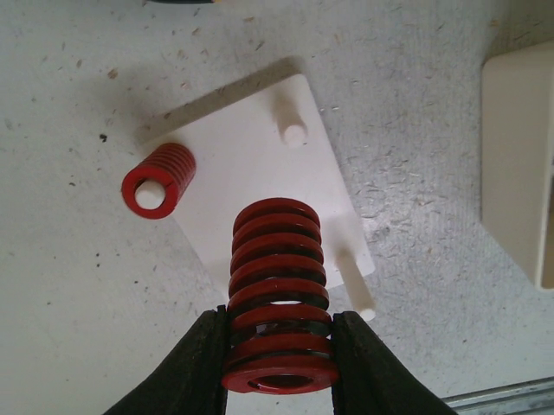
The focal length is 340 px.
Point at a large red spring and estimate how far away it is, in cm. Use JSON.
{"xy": [281, 352], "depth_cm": 7.8}
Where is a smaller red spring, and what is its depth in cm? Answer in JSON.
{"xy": [170, 166], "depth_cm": 18.0}
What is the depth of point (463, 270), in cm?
28.8
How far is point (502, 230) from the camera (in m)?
0.235
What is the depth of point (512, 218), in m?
0.219
